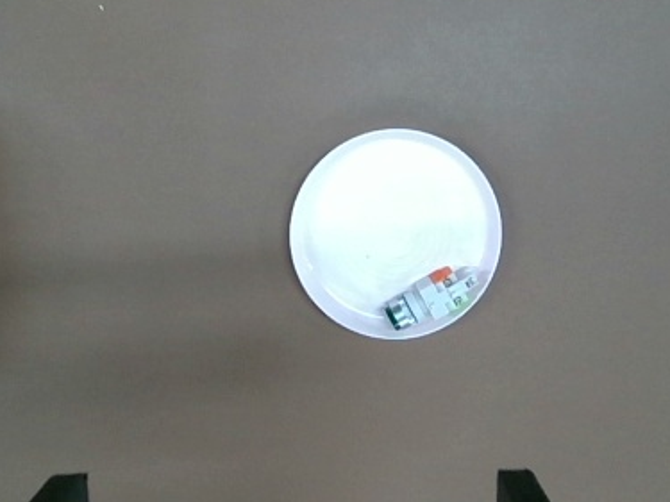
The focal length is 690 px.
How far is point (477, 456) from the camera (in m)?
0.647
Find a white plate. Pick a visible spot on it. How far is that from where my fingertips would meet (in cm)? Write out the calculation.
Where the fingertips would meet: pixel (294, 485), depth ≈ 16.4 cm
White plate: pixel (372, 222), depth ≈ 61.8 cm
Ahead = object depth − fingertip depth = 61.8 − 16.4 = 45.4 cm
Right of the fingertips ≈ 4.0 cm
Down from the fingertips ≈ -6.9 cm
Total distance = √(ahead² + right² + down²) = √(45.4² + 4.0² + (-6.9)²) = 46.1 cm
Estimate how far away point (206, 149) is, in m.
0.614
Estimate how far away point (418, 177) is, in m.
0.611
